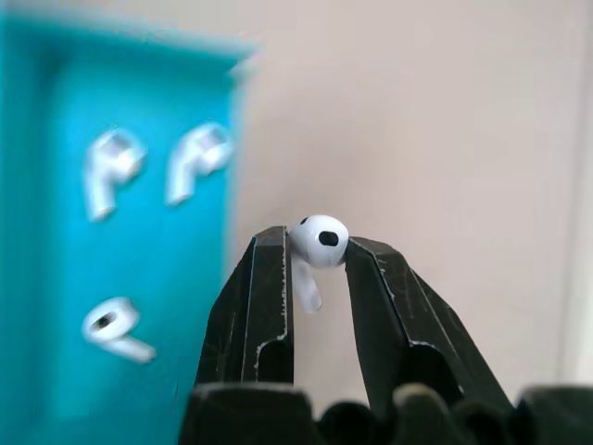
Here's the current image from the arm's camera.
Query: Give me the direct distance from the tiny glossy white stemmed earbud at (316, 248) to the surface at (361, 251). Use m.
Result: 0.012 metres.
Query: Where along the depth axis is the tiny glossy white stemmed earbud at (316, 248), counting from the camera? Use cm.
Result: 9.2 centimetres.
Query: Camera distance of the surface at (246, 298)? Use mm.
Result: 67 millimetres.
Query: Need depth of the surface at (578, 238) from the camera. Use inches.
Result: 9.0 inches.
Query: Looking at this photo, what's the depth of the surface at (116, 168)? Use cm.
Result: 14.3 centimetres.
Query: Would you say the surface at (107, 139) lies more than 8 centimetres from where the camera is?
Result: Yep.
